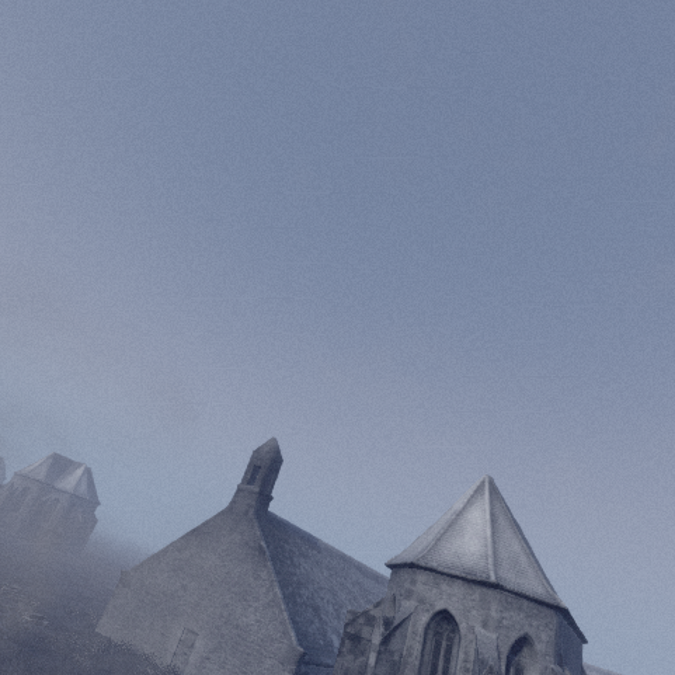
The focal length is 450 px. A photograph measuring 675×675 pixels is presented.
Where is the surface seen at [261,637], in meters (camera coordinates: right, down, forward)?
(-3.59, 14.44, 20.06)

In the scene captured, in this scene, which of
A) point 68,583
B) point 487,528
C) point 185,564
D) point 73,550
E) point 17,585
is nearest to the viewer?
point 487,528

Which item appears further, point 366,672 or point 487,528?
point 487,528

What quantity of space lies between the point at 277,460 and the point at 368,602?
1393 cm

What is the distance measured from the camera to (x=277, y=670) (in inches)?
740

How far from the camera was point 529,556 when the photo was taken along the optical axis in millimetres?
16722

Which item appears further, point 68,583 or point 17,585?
point 68,583

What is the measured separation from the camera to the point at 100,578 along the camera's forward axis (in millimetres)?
47693

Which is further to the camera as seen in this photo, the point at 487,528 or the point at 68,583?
the point at 68,583

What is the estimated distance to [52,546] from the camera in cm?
6081

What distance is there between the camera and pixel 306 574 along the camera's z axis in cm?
2574

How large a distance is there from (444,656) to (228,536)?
14199 mm

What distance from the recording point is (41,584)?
32.3m

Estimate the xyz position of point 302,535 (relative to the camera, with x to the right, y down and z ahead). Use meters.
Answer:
(-2.44, 13.98, 29.68)

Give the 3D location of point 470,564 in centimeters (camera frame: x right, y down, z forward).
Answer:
(473, 836, 1560)

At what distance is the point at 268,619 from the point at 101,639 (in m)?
8.79

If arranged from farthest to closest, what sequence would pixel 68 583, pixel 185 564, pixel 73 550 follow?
pixel 73 550 → pixel 68 583 → pixel 185 564

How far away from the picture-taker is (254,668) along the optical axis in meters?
19.3

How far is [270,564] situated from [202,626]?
4.74 metres

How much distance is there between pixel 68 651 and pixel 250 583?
27.7 feet

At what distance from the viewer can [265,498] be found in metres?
26.1

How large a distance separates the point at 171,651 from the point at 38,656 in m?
8.21

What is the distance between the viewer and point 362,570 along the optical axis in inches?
1424
